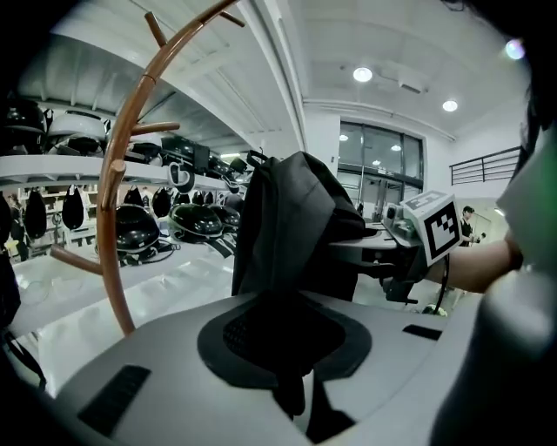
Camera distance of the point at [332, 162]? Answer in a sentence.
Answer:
From the lens, the point at [332, 162] is about 4.22 metres away.
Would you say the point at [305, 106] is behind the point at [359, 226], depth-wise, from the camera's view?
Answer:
Yes
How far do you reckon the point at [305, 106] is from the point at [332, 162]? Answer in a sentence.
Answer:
The distance separating the point at [305, 106] and the point at [332, 162] is roughly 2.45 metres.
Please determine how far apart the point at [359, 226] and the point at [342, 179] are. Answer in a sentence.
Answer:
The point at [359, 226] and the point at [342, 179] are 5.24 metres apart.
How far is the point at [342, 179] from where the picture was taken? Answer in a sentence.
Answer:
The camera is separated from the point at [342, 179] by 4.56 metres.
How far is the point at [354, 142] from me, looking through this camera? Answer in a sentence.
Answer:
The distance between the lens and the point at [354, 142] is 4.13 metres.
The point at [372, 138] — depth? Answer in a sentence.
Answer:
The distance between the lens and the point at [372, 138] is 3.89 metres.
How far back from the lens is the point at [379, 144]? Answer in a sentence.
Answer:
From where the picture was taken, the point at [379, 144] is about 3.86 metres away.
